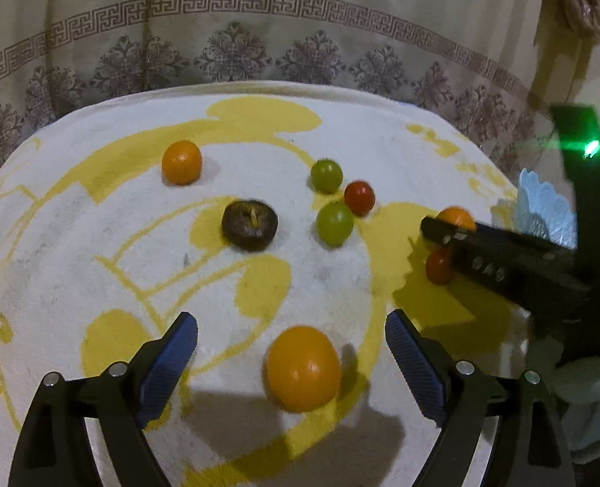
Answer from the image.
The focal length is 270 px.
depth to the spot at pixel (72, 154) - 8.1 inches.
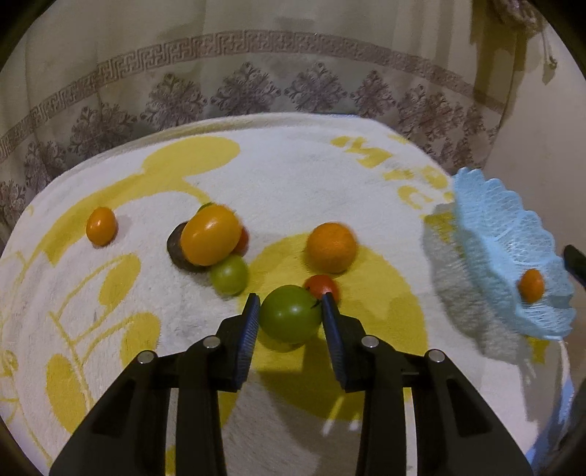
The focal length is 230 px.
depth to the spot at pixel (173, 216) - 8.1 inches.
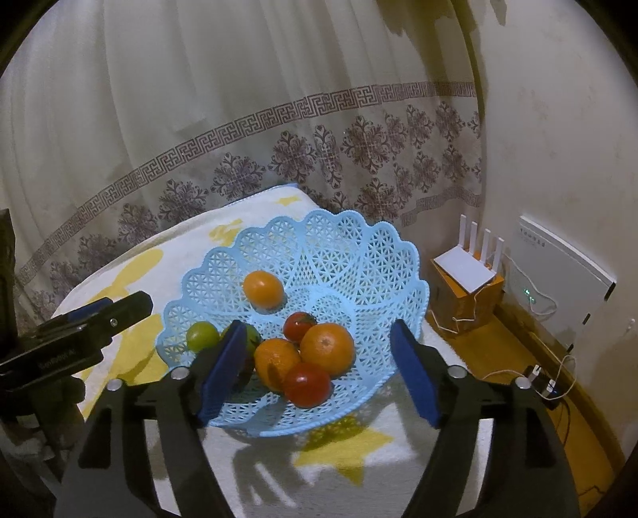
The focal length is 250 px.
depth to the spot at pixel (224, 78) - 16.6 inches.
